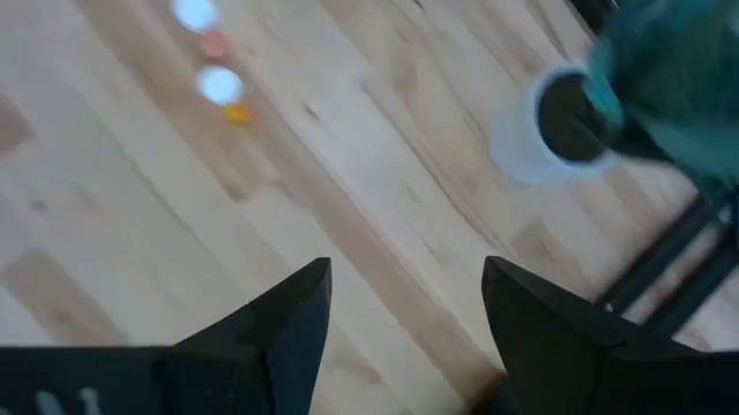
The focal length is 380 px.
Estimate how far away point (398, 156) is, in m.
0.38
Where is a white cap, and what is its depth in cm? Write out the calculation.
Position in the image: (219, 82)
Opposite edges: (220, 66), (220, 104)
Apparent span = 104 - 66 = 38 px
Physical span ≈ 2.8 cm
Distance = focal length · physical span / apparent span = 380 · 2.8 / 38 = 28.0 cm
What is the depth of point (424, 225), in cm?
37.5
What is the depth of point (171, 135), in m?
0.34
